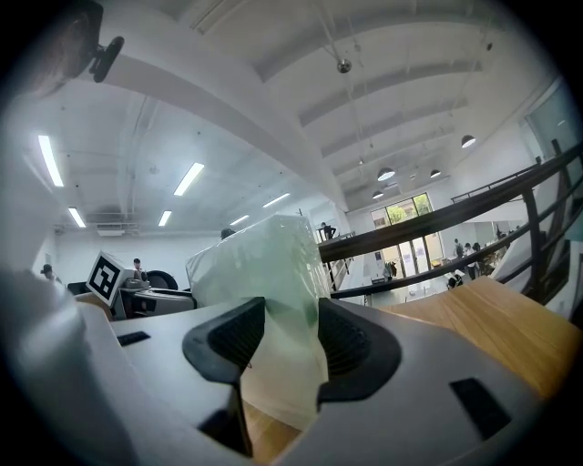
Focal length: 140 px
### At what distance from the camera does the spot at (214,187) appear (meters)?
4.226

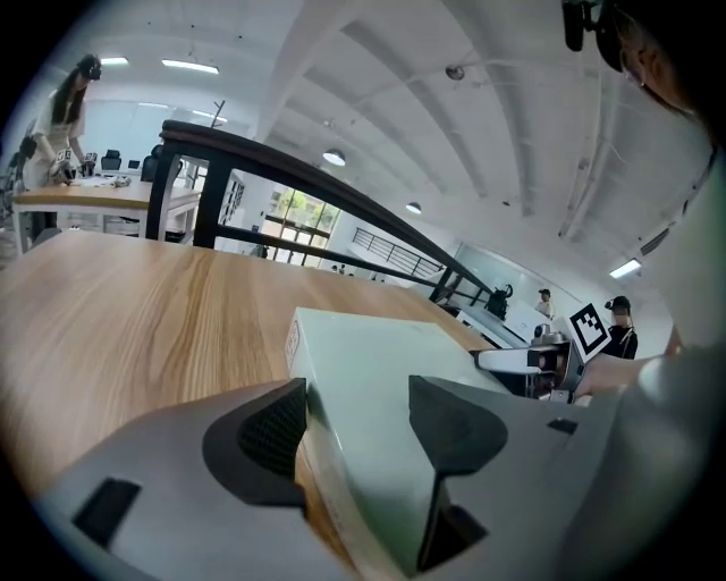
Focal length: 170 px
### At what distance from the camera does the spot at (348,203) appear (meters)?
0.530

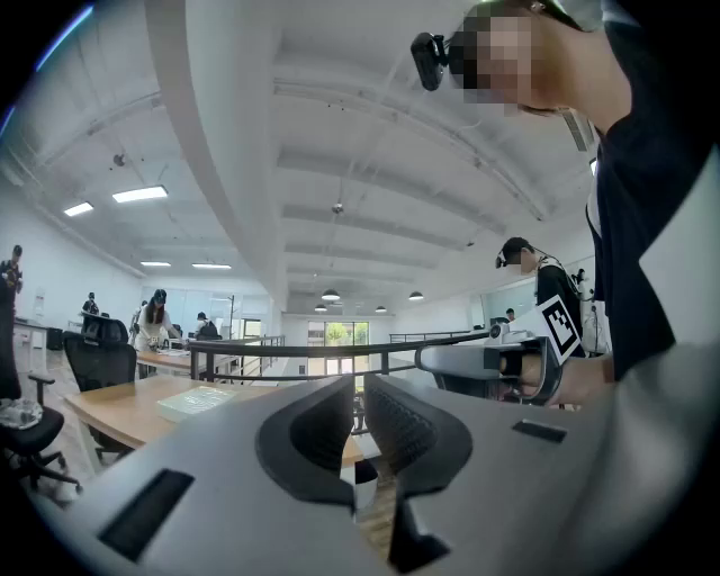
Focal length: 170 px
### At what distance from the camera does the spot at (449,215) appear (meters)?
3.763

